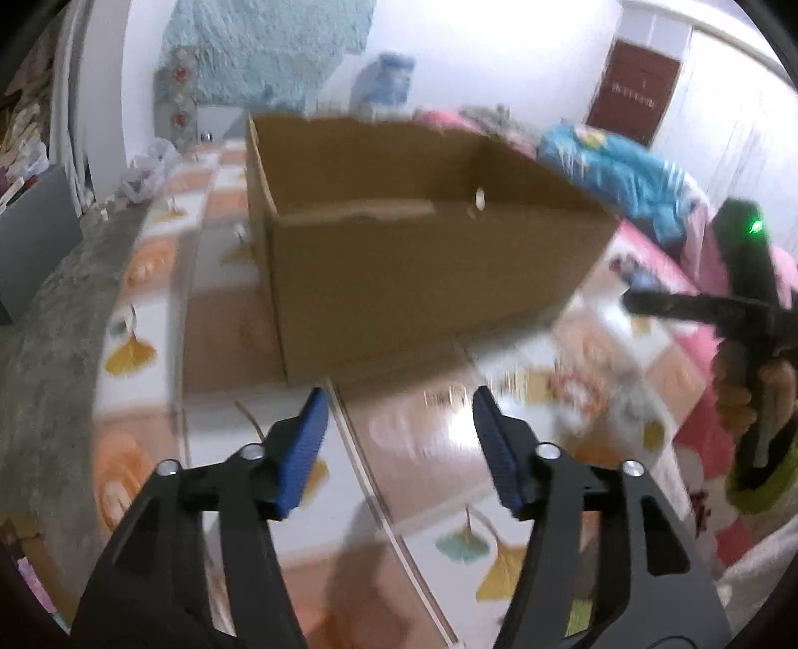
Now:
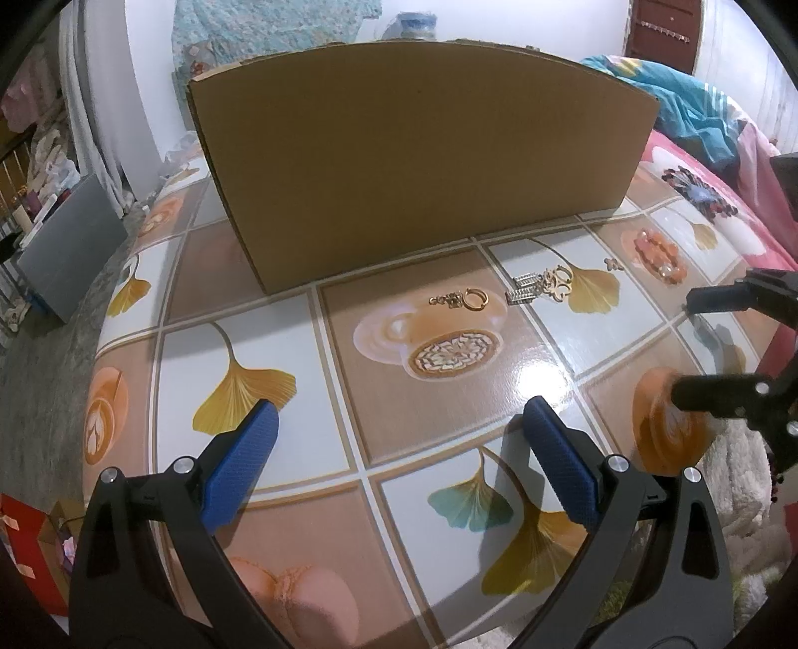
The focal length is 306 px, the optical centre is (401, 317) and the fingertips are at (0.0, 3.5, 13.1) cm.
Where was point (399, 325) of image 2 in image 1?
[402, 419]
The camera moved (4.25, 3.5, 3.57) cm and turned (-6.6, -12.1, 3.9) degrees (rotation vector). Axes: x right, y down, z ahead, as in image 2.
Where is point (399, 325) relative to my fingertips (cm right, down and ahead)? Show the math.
Match in image 1: (402, 419)
Lens distortion: small
Corrected for the turn = (402, 419) rotated by (6.6, 12.1, -3.9) degrees = (472, 381)
Disparity in x = 472 - 399 = 73 px
Pixels from centre = 472 - 401 = 71 px
Depth = (focal length * move right - pixels from centre * move ahead) / disparity = (306 * 4.25 - 71 * 3.57) / 73 = (1300.5 - 253.47) / 73 = 1047.03 / 73 = 14.3 cm
Right of the camera = (x - centre x) * depth / focal length = (399 - 401) * 14.3 / 306 = -0.1 cm
Down from the camera = (y - centre y) * depth / focal length = (325 - 317) * 14.3 / 306 = 0.4 cm
From the fingertips = (right, down, depth) - fingertips = (-0.1, 0.4, 14.3) - (0.0, 3.5, 13.1) = (-0.1, -3.1, 1.2) cm
Between the fingers? no
